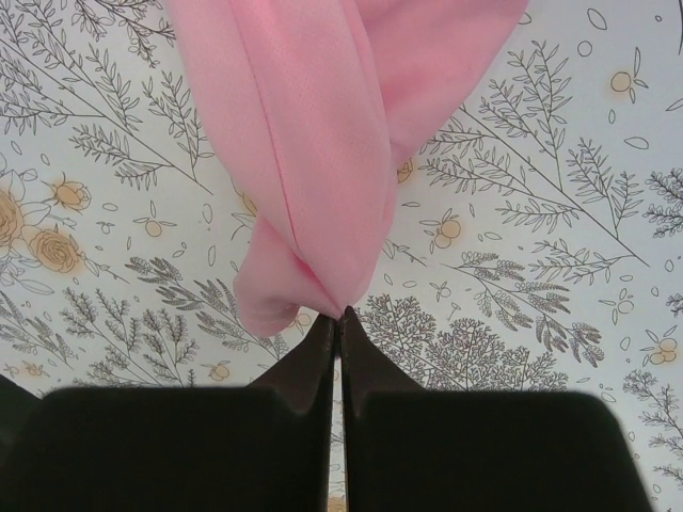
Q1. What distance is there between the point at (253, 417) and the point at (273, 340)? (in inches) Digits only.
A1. 9

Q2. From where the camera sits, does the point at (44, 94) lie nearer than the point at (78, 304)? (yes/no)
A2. Yes

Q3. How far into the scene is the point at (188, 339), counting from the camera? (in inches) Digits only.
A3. 10

